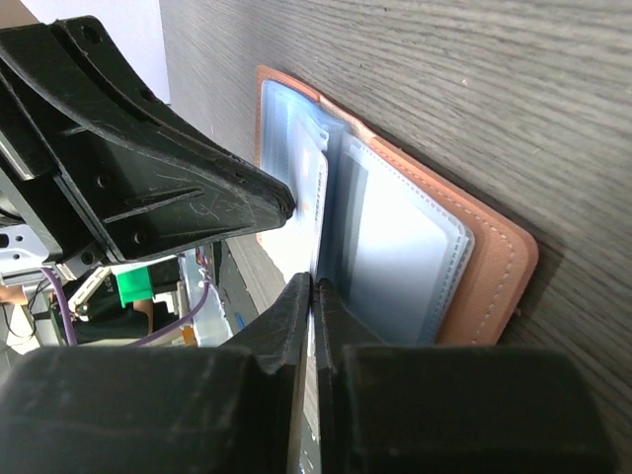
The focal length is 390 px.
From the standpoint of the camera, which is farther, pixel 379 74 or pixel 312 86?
pixel 312 86

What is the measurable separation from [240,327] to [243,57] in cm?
24.5

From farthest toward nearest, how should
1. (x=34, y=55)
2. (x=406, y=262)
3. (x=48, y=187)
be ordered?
(x=48, y=187)
(x=34, y=55)
(x=406, y=262)

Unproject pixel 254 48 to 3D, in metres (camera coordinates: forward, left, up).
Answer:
(0.211, 0.035, 0.103)

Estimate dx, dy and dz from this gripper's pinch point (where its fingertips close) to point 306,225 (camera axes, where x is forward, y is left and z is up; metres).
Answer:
(0.006, 0.002, 0.022)

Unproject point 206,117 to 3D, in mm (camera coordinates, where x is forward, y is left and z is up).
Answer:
(365, 105, 113)

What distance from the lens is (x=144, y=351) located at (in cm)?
3.4

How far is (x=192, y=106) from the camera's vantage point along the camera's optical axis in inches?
17.30

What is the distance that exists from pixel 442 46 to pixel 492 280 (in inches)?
2.17

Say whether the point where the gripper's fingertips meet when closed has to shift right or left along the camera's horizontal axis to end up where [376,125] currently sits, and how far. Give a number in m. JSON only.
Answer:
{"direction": "right", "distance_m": 0.021}

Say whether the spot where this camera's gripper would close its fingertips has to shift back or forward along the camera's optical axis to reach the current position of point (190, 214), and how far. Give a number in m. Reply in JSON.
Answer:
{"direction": "forward", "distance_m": 0.023}

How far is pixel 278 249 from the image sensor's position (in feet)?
0.65

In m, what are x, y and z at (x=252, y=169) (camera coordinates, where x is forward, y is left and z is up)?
(0.167, 0.028, 0.029)

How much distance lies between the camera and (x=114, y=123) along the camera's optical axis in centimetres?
14.9

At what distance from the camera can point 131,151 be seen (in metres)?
0.16

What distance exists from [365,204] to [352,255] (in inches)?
0.81

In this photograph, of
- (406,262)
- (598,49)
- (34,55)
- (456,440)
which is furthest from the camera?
(34,55)

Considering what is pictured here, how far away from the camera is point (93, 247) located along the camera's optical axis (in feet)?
0.57

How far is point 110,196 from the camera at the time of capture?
0.556ft

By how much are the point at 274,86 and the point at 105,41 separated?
0.07 metres

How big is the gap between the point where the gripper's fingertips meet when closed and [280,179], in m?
0.06

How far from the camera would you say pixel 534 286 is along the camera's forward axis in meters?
0.08

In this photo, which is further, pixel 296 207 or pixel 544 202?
pixel 296 207

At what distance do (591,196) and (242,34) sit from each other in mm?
217

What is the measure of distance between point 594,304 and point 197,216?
148 millimetres

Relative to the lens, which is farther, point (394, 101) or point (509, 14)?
point (394, 101)

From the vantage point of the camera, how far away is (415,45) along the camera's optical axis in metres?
0.10
